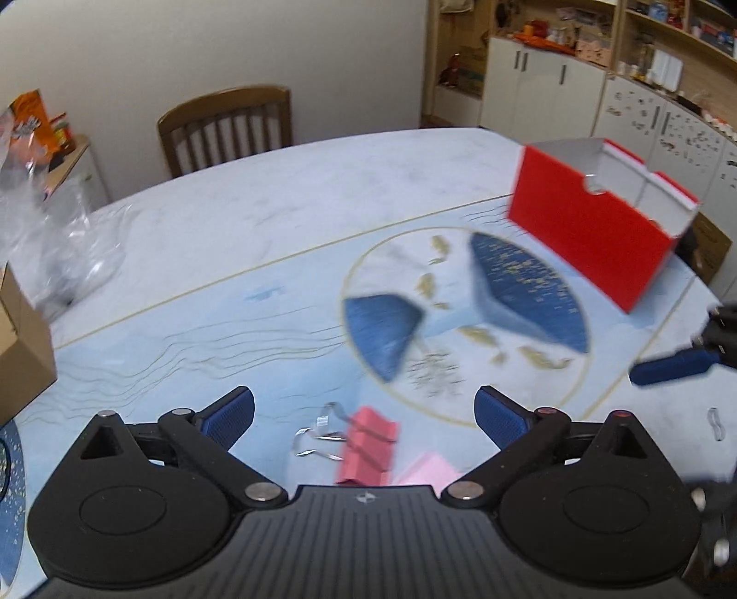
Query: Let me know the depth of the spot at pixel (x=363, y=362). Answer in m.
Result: 0.269 m.
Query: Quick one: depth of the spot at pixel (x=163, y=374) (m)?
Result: 0.255 m.
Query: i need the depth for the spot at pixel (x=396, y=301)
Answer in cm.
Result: 31.5 cm.
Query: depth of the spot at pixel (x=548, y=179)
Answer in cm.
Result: 33.5 cm.
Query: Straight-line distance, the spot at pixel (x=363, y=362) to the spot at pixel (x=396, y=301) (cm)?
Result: 7.3 cm.
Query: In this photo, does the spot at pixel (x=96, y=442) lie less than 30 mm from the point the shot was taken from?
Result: No.
